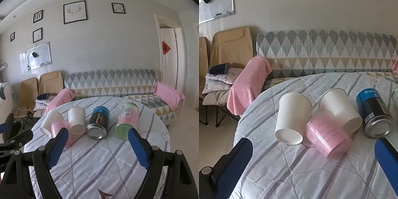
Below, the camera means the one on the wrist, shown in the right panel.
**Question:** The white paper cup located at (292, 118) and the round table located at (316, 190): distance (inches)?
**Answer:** Roughly 5.1 inches in a straight line.

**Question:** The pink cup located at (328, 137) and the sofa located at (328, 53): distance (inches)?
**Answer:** Roughly 49.1 inches in a straight line.

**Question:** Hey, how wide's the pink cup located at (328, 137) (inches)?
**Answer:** 2.3 inches

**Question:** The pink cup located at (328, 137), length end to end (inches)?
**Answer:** I make the pink cup located at (328, 137) about 3.2 inches.

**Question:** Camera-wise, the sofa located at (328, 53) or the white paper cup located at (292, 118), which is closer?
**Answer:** Going with the white paper cup.

